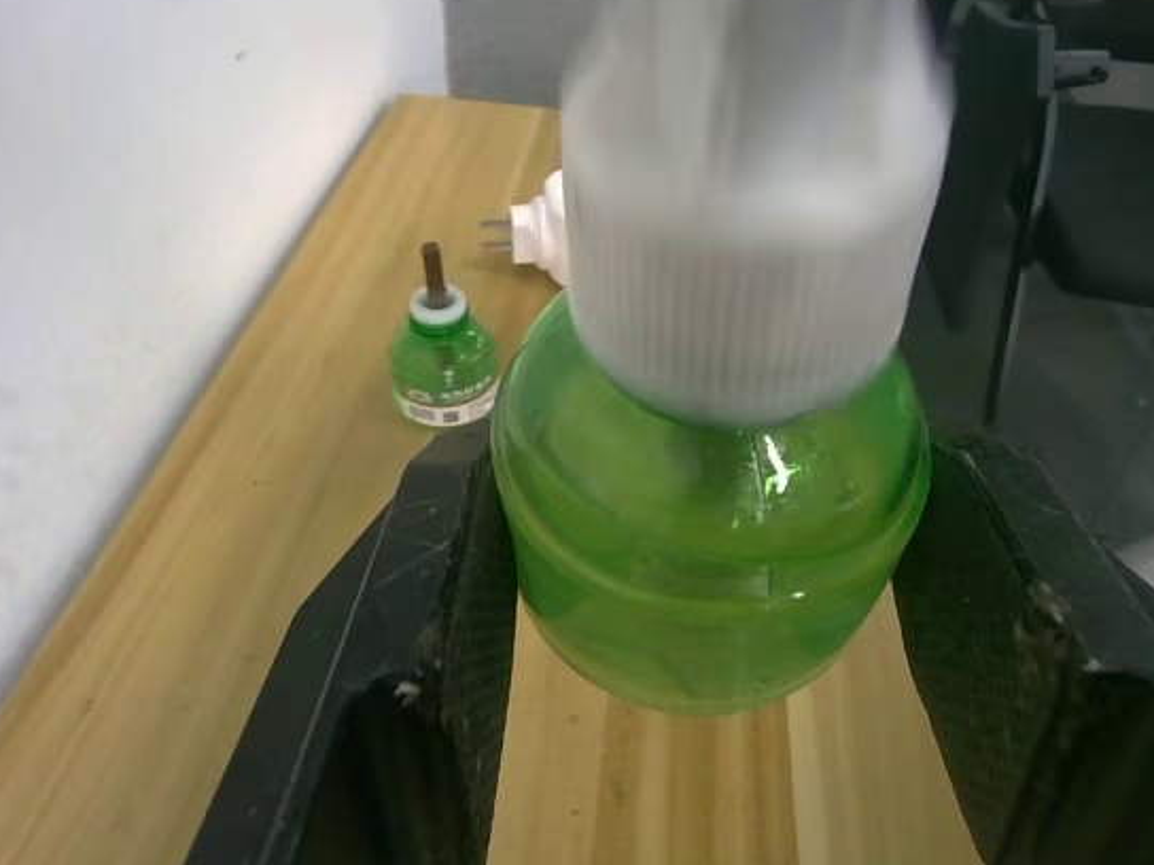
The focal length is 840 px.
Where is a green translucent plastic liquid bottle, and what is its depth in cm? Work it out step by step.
Position in the image: (703, 565)
Endpoints: (499, 482), (898, 556)
Size in the image = √((898 − 499)² + (556 − 482)²) = 406 px
Real size ≈ 3.6 cm
Depth = focal length × real size ÷ size in the image = 840 × 3.6 ÷ 406 = 7.4 cm
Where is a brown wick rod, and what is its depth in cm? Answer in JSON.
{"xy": [440, 295], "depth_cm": 32.4}
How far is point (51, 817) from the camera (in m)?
0.228
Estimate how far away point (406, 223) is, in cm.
46.0
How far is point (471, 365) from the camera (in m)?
0.338
